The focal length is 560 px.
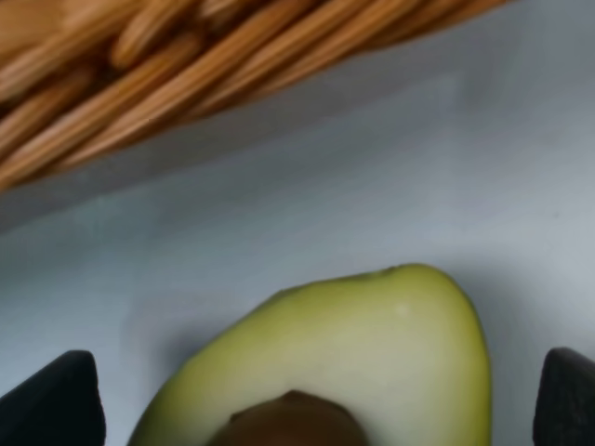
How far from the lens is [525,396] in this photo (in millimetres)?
157

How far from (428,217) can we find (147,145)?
0.075 metres

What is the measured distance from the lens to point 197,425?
0.113 m

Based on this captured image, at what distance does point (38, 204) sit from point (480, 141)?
0.372 ft

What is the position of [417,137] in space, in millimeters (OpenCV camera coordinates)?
(31, -22, 147)

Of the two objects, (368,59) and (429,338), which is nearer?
(429,338)

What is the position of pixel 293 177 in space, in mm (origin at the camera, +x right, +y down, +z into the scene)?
(-2, -12, 146)

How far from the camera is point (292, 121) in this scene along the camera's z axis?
144 mm

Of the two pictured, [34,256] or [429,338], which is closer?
[429,338]

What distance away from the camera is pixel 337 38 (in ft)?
0.276

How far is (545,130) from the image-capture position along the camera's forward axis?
14.9 centimetres

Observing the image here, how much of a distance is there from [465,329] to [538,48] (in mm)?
79

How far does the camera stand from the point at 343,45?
0.277ft

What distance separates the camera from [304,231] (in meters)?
0.148

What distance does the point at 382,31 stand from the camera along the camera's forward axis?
8.5cm

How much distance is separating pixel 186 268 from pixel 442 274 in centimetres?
6.6

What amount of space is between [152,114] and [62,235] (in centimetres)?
7.3

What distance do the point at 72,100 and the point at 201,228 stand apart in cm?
6.4

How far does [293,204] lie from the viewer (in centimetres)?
14.7

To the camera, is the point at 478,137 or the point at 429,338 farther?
the point at 478,137

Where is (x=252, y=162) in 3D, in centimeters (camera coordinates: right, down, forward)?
(-1.2, -1.6, 14.5)
